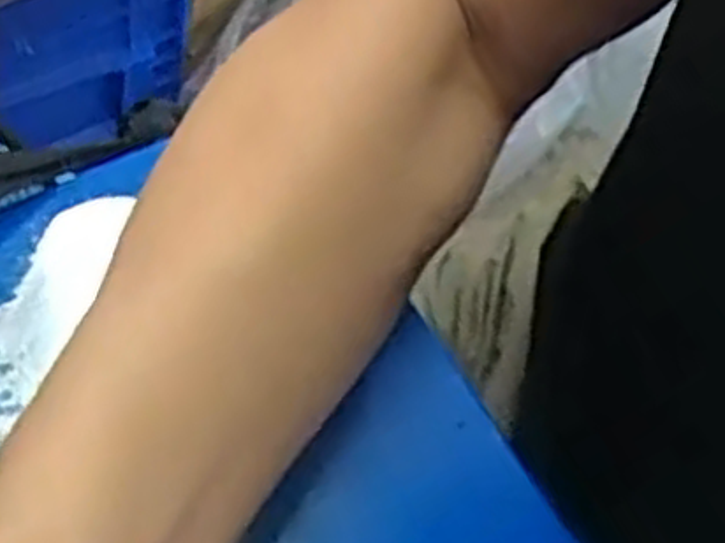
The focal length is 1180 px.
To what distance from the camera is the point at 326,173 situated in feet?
1.01

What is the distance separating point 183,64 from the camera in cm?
111.5

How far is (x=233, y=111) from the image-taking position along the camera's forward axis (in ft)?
1.07

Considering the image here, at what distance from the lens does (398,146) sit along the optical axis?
1.074 feet

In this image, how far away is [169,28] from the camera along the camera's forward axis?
1.08m

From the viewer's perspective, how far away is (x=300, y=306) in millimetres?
297

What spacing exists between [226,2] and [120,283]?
0.86 metres

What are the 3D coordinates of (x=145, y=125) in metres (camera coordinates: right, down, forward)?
(-0.081, -0.055, 0.440)

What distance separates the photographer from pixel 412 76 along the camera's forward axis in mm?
330

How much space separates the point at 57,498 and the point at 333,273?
0.326 ft

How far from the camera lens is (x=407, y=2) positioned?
330mm

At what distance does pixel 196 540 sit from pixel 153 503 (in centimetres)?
1.8

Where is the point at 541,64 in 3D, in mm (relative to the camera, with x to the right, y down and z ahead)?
(53, -62, 359)

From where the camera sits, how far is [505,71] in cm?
35.6

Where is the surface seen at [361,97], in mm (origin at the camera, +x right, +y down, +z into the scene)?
(0, -47, 320)
